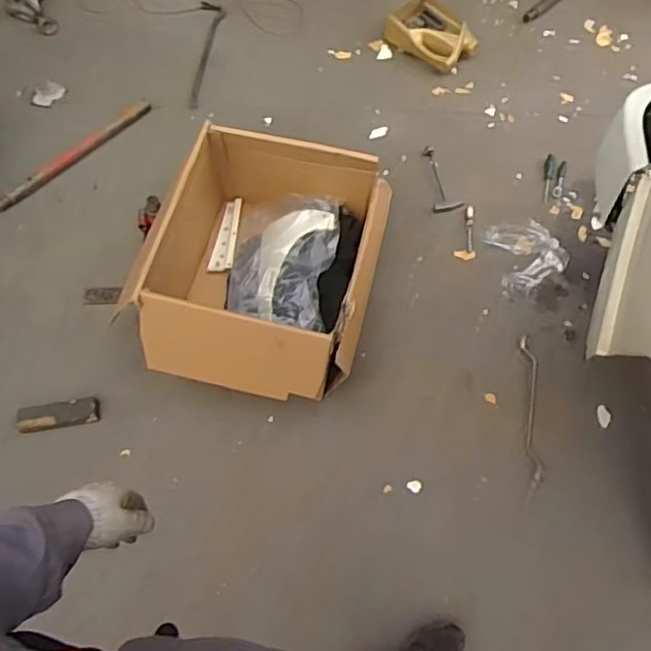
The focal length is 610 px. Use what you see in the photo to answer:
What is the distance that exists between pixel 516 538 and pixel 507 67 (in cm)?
159.3

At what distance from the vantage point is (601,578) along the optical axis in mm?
1424

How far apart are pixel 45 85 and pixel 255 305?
114.7 cm

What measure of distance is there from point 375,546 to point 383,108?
1.393m

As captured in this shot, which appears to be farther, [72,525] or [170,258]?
[170,258]

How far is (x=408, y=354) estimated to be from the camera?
1684 millimetres

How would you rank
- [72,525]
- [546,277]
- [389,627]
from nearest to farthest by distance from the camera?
[72,525], [389,627], [546,277]

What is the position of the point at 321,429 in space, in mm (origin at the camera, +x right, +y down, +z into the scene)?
(-11, 269, 1574)

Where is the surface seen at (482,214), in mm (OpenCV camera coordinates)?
(489, -345, 1894)

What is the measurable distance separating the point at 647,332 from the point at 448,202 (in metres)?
1.056

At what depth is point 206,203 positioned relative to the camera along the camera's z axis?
66.69 inches

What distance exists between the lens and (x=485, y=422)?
5.303ft

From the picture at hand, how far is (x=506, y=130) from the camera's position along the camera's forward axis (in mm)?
2037

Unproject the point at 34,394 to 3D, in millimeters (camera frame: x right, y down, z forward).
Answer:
(-743, 177, 1555)

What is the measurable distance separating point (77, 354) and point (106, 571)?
0.516m

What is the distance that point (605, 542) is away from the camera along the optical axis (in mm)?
1466

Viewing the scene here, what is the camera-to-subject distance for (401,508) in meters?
1.528

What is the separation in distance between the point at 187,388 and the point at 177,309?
10.19 inches

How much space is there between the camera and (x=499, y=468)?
5.106 ft

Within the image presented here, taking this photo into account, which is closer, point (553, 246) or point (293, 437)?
point (293, 437)

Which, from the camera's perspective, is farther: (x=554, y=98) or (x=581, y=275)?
(x=554, y=98)

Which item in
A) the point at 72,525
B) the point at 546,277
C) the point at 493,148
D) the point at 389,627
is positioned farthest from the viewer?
the point at 493,148

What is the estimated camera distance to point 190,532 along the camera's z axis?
58.08 inches
